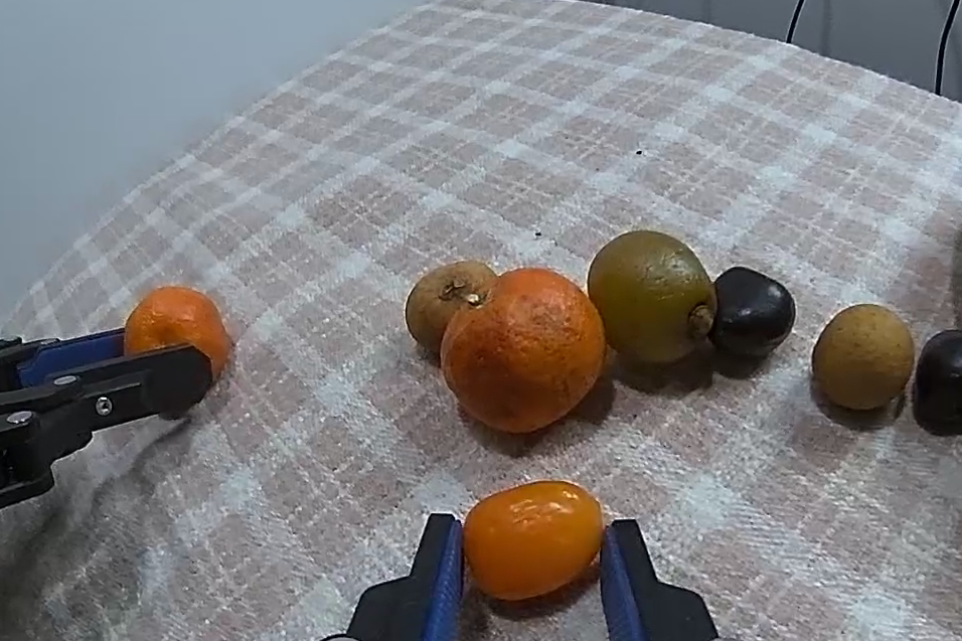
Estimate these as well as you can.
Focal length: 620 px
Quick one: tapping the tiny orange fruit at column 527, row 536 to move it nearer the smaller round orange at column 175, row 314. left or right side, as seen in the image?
right
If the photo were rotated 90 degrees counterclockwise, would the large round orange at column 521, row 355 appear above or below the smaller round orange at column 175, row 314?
above
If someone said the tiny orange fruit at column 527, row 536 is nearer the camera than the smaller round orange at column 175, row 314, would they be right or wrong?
right
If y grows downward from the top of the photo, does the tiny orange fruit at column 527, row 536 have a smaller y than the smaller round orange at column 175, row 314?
no
